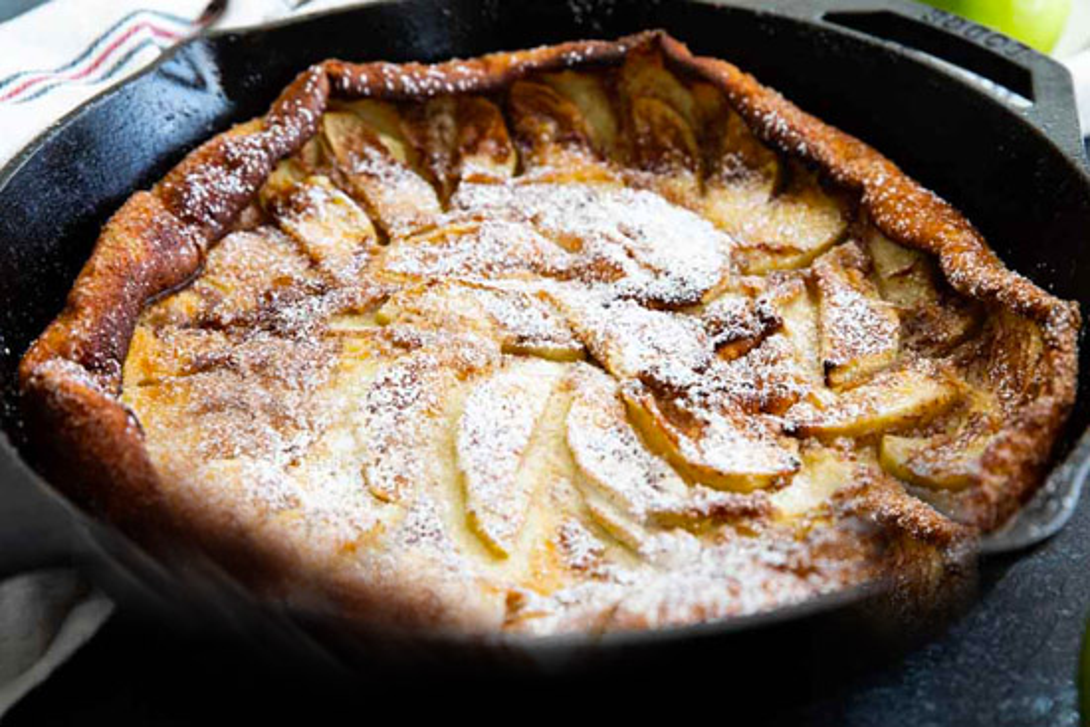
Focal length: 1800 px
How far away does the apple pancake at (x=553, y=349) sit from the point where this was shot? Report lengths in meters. 0.452 m
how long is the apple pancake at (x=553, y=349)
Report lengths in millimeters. 257 mm
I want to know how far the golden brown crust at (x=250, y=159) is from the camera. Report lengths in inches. 19.6 in
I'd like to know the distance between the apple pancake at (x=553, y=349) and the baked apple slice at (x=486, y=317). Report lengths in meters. 0.021 m
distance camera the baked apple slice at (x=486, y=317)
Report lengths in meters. 0.460 m
